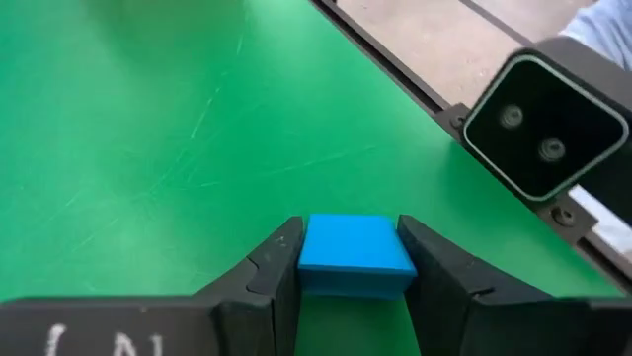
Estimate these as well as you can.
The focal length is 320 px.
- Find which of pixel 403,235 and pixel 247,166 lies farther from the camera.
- Pixel 247,166.
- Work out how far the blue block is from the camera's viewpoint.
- 9 centimetres.
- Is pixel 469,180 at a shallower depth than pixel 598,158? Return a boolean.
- False
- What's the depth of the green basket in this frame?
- Not visible.
